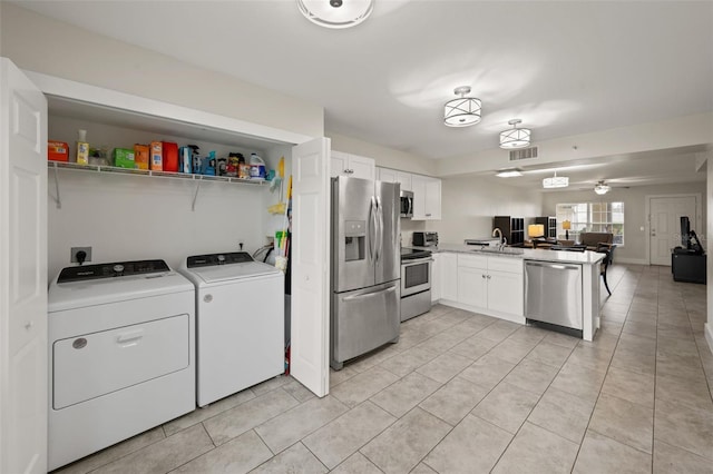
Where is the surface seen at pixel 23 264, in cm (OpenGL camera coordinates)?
(-147, -12, -133)

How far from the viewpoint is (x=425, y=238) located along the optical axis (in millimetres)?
5109

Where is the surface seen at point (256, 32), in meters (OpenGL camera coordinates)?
(-0.60, 1.23, -1.80)

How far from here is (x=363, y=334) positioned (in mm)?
2908

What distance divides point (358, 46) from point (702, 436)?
3.27m

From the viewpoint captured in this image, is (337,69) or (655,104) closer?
(337,69)

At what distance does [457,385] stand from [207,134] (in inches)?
115

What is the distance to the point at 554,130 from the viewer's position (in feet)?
11.9

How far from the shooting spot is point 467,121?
2689 millimetres

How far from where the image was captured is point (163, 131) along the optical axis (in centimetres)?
247

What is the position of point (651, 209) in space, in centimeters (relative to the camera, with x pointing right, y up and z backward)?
(861, 80, -875)

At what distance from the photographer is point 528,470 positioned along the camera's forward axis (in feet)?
5.32

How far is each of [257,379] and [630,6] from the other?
3.35 m

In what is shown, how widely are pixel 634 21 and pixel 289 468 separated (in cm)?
313

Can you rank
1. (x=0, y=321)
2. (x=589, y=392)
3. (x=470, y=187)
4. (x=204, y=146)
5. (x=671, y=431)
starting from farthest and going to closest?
1. (x=470, y=187)
2. (x=204, y=146)
3. (x=589, y=392)
4. (x=671, y=431)
5. (x=0, y=321)

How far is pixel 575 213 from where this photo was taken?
10.4 meters

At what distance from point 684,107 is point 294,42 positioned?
3694mm

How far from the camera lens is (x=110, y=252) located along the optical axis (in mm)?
2320

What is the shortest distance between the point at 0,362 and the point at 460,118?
3.14 meters

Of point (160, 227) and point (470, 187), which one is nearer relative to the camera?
point (160, 227)

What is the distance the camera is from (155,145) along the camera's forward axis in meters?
2.31

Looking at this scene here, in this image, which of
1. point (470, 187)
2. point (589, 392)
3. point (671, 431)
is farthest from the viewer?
point (470, 187)

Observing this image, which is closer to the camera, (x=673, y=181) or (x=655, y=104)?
(x=655, y=104)
